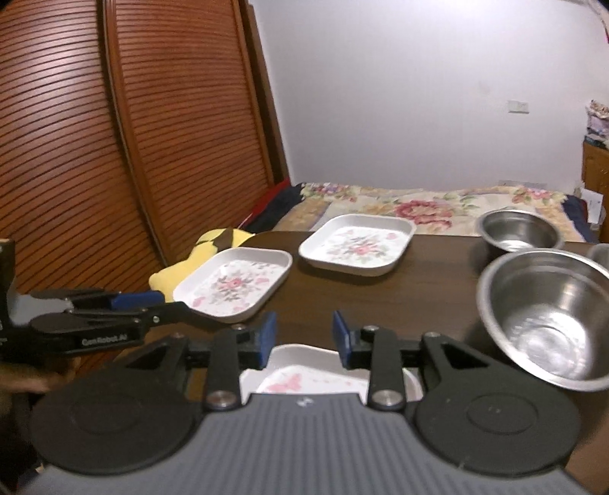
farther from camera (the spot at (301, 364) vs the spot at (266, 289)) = spot at (266, 289)
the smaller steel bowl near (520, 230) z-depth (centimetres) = 31.6
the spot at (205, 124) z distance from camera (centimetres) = 93.7
